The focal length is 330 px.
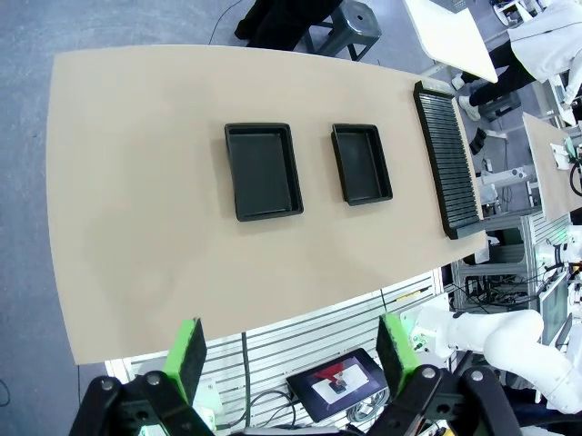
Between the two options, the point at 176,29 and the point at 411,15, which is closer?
the point at 411,15

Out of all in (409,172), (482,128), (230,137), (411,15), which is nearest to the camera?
(230,137)

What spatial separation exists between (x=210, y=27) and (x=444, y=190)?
1.467 meters

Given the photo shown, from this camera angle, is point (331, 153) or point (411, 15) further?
point (411, 15)

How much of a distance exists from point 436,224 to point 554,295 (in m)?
1.447

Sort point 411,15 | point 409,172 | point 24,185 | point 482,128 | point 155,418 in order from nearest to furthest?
point 155,418, point 409,172, point 411,15, point 24,185, point 482,128

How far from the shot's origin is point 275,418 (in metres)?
0.743

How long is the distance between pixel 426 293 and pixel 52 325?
149.1 centimetres

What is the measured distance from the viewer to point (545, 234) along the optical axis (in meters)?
1.609

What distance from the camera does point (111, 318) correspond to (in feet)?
1.616

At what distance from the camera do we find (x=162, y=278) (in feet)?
1.781

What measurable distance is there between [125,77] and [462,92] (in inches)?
116.17

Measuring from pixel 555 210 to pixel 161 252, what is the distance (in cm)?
197.6

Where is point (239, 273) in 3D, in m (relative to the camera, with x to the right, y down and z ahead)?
(-0.097, 0.097, 0.609)

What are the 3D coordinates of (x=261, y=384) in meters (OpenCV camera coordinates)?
(-0.073, 0.400, 0.740)

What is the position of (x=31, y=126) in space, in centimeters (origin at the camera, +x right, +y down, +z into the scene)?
(-116.8, -43.3, 109.7)

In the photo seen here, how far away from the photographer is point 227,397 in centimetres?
69.6

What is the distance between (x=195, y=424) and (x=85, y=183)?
0.546 m

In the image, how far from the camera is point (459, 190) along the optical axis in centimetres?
91.5

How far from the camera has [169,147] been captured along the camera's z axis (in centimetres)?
57.2

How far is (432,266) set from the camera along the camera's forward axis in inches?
33.59

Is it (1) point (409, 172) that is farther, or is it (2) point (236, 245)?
(1) point (409, 172)

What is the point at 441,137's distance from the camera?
90.2 cm
